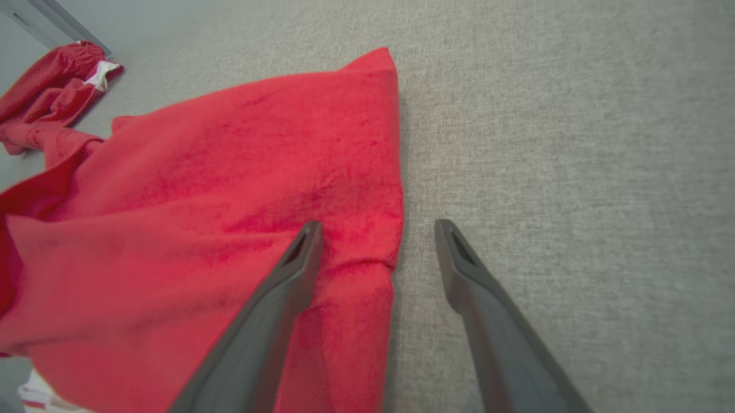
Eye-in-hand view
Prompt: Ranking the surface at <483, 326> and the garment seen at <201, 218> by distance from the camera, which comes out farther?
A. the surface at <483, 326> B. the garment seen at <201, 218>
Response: B. the garment seen at <201, 218>

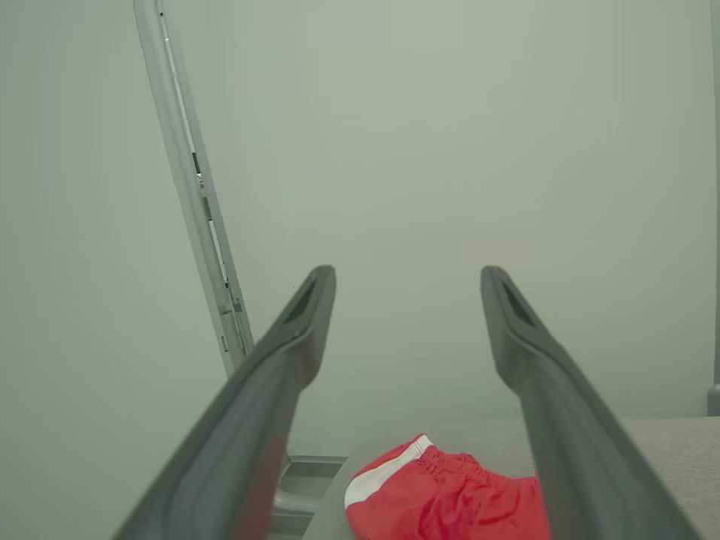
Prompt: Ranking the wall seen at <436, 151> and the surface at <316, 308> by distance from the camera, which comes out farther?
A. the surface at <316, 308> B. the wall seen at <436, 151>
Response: B. the wall seen at <436, 151>

